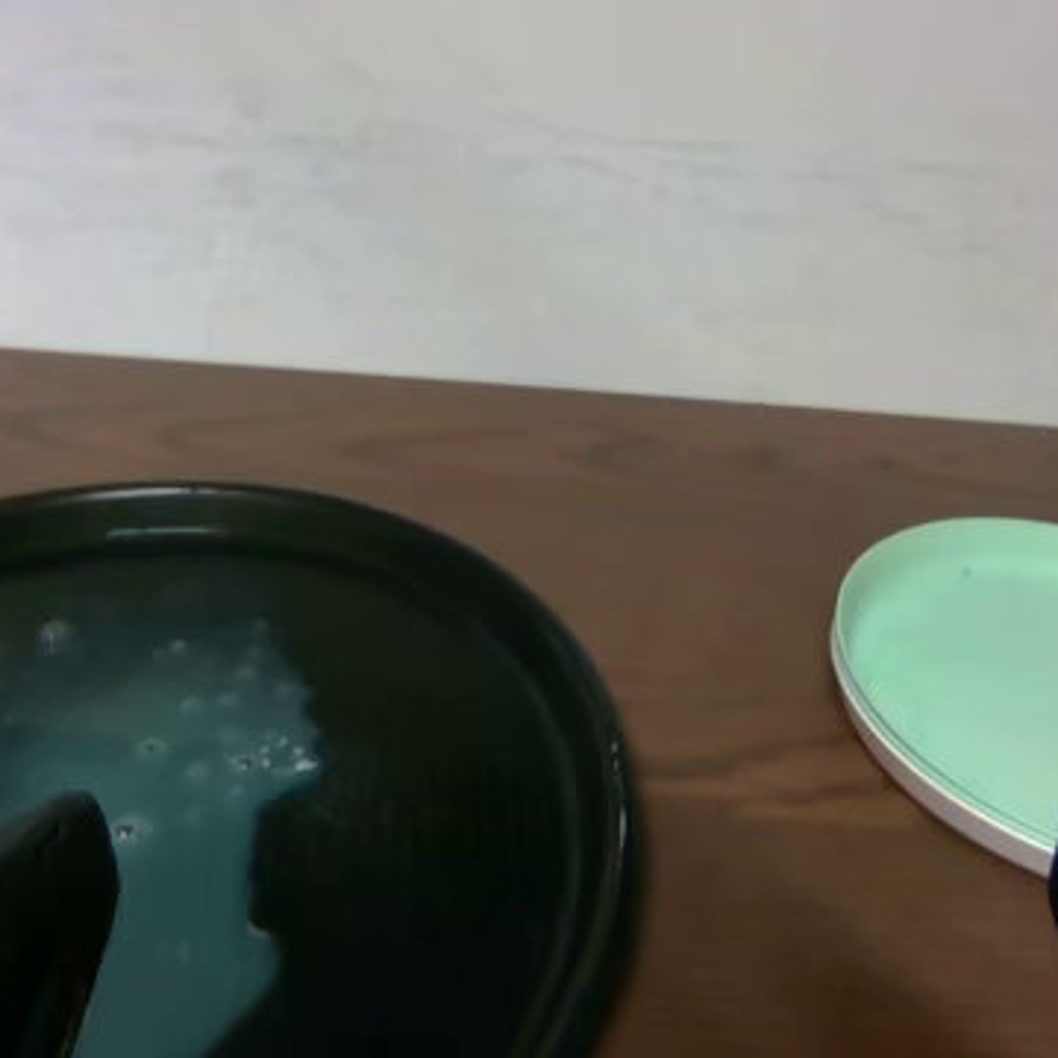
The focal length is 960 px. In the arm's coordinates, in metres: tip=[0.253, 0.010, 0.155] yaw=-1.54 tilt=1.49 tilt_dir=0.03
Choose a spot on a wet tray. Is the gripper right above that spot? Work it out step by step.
Wet tray: at (489, 733)
Going straight down, the gripper lands: below the picture
Offset right in the picture ≈ -0.026 m
Offset up in the picture ≈ 0.199 m
Picture right, in the arm's axes = (cos(yaw), sin(yaw)) = (cos(-1.54), sin(-1.54)) = (0.031, -1.000)
Picture up, in the arm's axes = (-sin(yaw), cos(yaw)) = (1.000, 0.031)
Move = offset right × picture right + offset up × picture up = -0.026 × (0.031, -1.000) + 0.199 × (1.000, 0.031) = (0.198, 0.032) m
Target = tip + move = (0.253, 0.010) + (0.198, 0.032) = (0.451, 0.042) m
Distance to move = √(0.198² + 0.032²) = 0.201 m
Lined up (within 0.02 m)? 0.201 ≥ 0.02, so no
